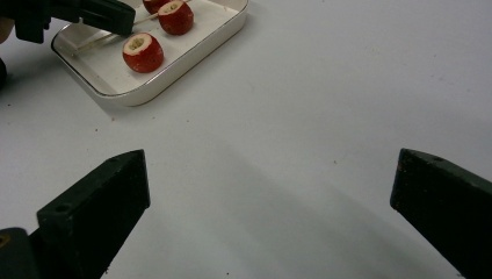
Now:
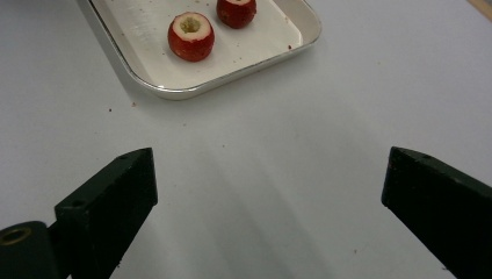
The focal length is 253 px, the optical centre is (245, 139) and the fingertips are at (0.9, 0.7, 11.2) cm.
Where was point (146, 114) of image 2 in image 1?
[123, 122]
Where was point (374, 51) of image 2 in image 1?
out of view
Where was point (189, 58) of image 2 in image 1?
[146, 69]
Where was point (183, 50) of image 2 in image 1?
[137, 64]
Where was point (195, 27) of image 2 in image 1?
[140, 43]
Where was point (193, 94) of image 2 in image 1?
[155, 93]
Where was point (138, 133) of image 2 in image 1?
[119, 138]
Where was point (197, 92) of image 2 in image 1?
[154, 87]
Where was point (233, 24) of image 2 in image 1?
[177, 31]
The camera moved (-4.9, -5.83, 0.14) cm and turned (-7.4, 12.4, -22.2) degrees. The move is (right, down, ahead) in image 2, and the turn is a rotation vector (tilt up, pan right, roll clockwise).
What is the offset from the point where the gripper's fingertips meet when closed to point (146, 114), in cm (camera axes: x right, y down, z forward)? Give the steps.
Same point in image 1: (123, 122)
Lens distortion: small
With the camera's turn undone = (123, 122) rotated by (7.4, -12.4, 22.2) degrees = (68, 20)
Shift in y = 20 - 114 = -94 px
Pixels from centre = 20 - 139 = -119 px
Depth = (focal length × move down - pixels from centre × move ahead) / shift = (253 × (-5.83) - (-119) × 0.14) / (-94) = (-1474.99 - (-16.66)) / (-94) = -1458.33 / (-94) = 15.5 cm
Right of the camera = (x - centre x) × depth / focal length = (146 - 245) × 15.5 / 253 = -6.1 cm
Down from the camera = (y - centre y) × depth / focal length = (114 - 139) × 15.5 / 253 = -1.5 cm
Offset = (right, down, depth) - fingertips = (-6.1, -1.5, 15.5) - (0.9, 0.7, 11.2) = (-7.0, -2.2, 4.3) cm
Would closing now pinch that exact spot? no
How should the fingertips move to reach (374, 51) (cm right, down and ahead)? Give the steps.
Same point in image 1: out of view, so can't triangulate
Depth by eye ≈ 22.7 cm
Right of the camera = (x - centre x) × depth / focal length = (374 - 245) × 22.7 / 253 = 11.6 cm
Down from the camera = (y - centre y) × depth / focal length = (51 - 139) × 22.7 / 253 = -7.9 cm
Offset = (right, down, depth) - fingertips = (11.6, -7.9, 22.7) - (0.9, 0.7, 11.2) = (10.7, -8.6, 11.5) cm
Would closing now pinch that exact spot? no
